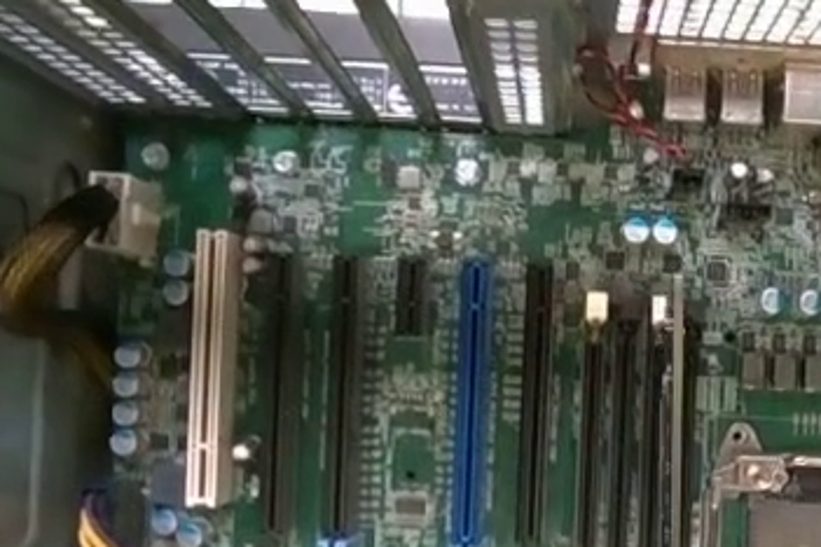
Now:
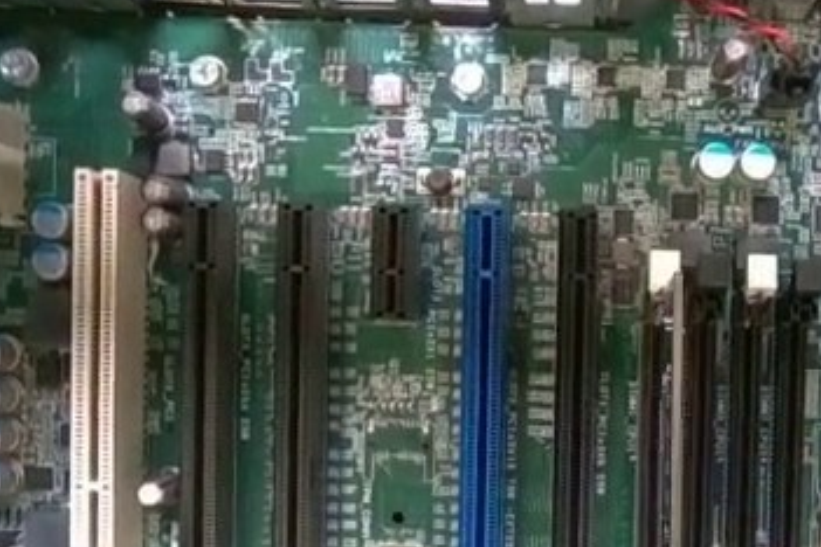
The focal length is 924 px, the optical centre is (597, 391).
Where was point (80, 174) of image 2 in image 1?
[201, 233]
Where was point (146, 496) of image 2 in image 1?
[238, 454]
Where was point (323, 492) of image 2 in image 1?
[358, 455]
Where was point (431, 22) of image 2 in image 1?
[441, 130]
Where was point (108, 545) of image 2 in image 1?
[212, 487]
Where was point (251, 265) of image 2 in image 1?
[312, 296]
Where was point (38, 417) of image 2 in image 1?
[161, 399]
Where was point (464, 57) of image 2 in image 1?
[464, 155]
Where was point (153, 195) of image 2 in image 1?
[249, 248]
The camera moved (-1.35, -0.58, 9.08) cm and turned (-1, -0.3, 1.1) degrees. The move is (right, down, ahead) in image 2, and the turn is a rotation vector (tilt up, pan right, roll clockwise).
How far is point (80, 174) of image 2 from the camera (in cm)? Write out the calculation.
In image 1: (201, 233)
Lens distortion: small
Corrected for the turn = (201, 233) rotated by (1, 0.3, -1.1) degrees = (202, 224)
Disparity in x = 202 − 80 = 122 px
Pixels from centre = 202 − 597 = -395 px
Depth = (focal length × move right − pixels from centre × move ahead) / disparity = (924 × (-1.35) − (-395) × 9.08) / 122 = (-1247.4 − (-3586.6)) / 122 = 2339.2 / 122 = 19.2 cm
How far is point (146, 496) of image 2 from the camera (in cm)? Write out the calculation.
In image 1: (238, 454)
Lens distortion: small
Corrected for the turn = (238, 454) rotated by (1, 0.3, -1.1) degrees = (245, 445)
Disparity in x = 245 − 146 = 99 px
Pixels from centre = 245 − 597 = -352 px
Depth = (focal length × move right − pixels from centre × move ahead) / disparity = (924 × (-1.35) − (-352) × 9.08) / 99 = (-1247.4 − (-3196.16)) / 99 = 1948.76 / 99 = 19.7 cm
